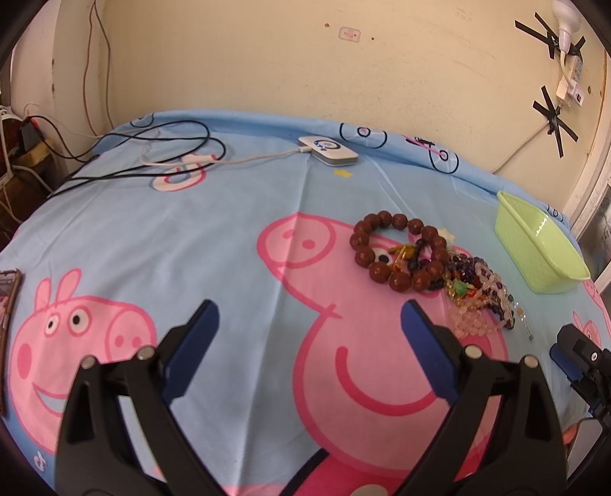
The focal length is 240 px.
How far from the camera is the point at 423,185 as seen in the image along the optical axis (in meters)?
0.318

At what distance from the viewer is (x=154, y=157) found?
0.928ft

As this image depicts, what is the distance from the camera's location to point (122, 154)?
0.284 metres

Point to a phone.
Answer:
(7, 298)

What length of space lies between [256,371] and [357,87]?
0.414 meters

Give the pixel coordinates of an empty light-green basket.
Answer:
(536,245)

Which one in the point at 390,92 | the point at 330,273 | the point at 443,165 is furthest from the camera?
the point at 443,165

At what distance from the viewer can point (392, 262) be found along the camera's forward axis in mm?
193

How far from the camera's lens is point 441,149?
1.154 feet

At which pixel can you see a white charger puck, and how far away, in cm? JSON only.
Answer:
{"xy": [329, 151], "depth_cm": 32.5}

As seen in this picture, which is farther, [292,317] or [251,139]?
[251,139]

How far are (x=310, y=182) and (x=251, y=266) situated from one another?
0.143m

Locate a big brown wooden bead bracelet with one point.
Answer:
[394, 248]

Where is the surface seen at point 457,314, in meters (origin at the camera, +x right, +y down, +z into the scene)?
(0.122, 0.054, 0.157)

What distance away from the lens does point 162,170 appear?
25.9cm

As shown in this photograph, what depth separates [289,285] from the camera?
0.541ft

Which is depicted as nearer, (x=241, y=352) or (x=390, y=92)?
(x=241, y=352)

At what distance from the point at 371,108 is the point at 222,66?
27.5cm

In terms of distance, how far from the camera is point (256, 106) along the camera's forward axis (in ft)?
1.191

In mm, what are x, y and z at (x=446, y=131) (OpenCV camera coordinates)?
(267, -220, 350)

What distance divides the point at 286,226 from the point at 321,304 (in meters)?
0.083
